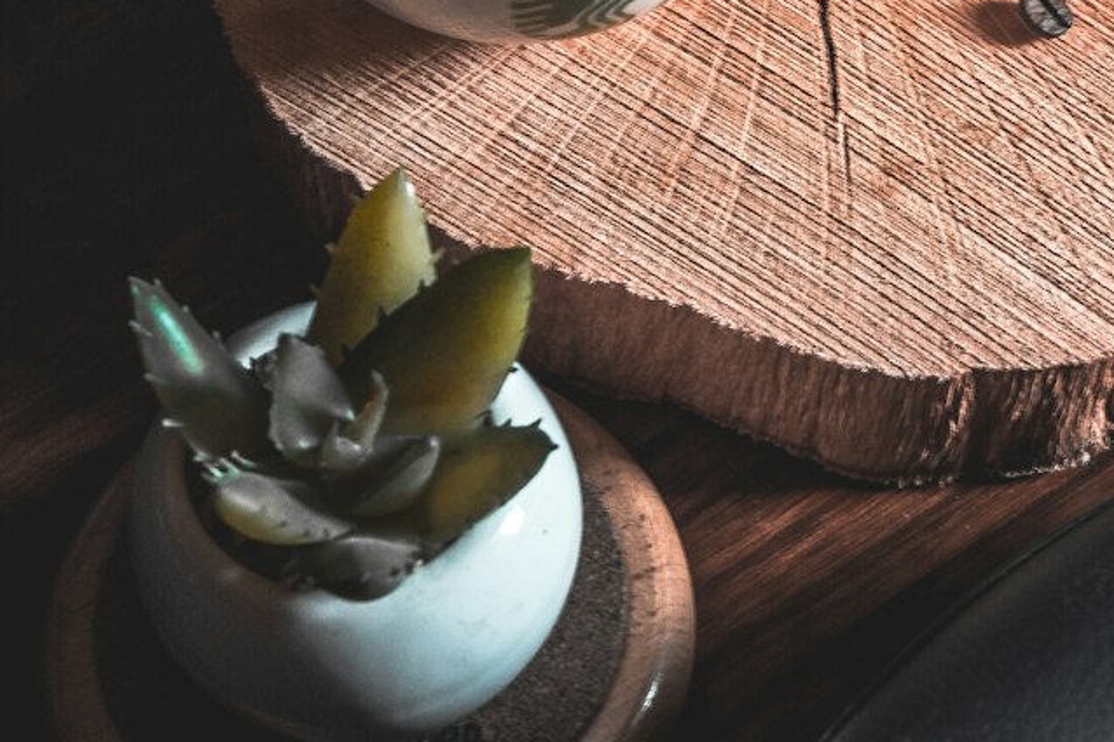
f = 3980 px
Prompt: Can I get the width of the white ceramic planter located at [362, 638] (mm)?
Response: 70 mm

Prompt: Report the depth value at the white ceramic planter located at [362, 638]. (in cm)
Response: 62.7 cm

